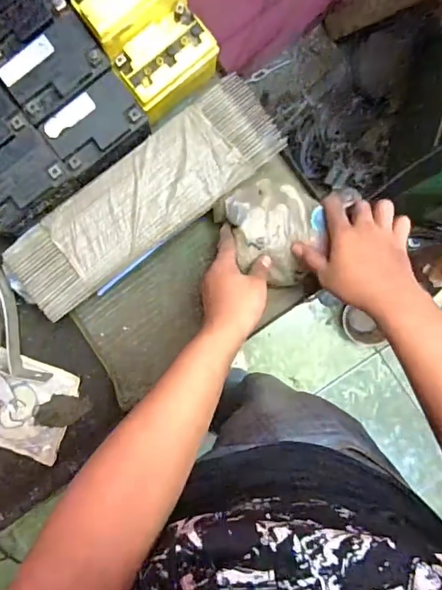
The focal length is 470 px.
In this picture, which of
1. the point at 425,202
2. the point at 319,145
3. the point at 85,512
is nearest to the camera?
the point at 85,512

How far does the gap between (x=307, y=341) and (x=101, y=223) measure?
95.6cm

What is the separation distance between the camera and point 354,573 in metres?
0.296

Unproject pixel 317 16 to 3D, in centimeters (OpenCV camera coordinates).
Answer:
(24.2, -71.7, 126.2)

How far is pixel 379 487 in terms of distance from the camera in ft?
1.602

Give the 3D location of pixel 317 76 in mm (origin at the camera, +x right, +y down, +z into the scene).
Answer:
(263, -607, 1357)

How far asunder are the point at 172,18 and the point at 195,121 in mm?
118

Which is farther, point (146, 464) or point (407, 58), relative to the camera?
point (407, 58)

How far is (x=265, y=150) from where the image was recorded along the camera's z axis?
21.97 inches

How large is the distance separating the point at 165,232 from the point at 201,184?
70 millimetres

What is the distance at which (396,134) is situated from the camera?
132.6 cm

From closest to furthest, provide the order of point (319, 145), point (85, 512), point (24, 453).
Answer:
point (85, 512) → point (24, 453) → point (319, 145)

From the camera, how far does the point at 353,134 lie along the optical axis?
1.329 m

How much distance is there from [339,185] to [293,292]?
726mm

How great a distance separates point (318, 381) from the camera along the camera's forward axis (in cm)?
139.0

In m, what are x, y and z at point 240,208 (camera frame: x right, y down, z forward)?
(0.020, -0.101, 0.562)

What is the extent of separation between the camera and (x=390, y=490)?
0.491 m

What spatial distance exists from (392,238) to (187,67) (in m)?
0.302

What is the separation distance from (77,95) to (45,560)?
1.523 ft

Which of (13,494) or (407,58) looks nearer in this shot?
(13,494)

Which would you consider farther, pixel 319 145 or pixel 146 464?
pixel 319 145

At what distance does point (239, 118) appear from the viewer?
55.4 centimetres

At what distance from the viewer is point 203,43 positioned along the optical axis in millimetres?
544
